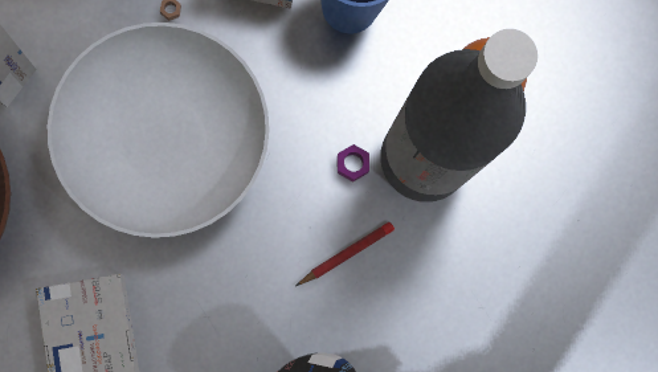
How far is the pencil near x=348, y=253 from me, looking through this camera? Use centimeters.

83.0 cm or so.

Estimate the distance that separates point x=552, y=317 and point x=131, y=355. Use centimeters.

~34.1 cm

Is point x=552, y=317 in excess of 200 cm from the lens?

no

